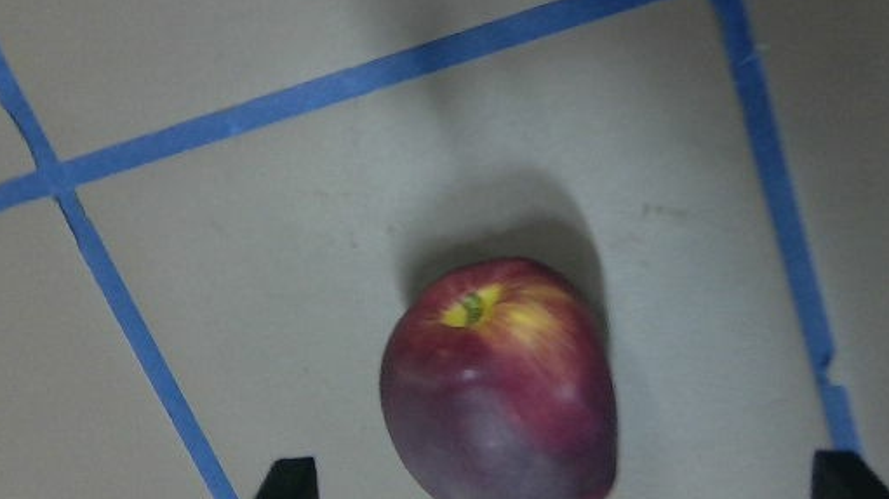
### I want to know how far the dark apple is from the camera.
23.6 centimetres

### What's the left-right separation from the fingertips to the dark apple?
left: 1.3 centimetres

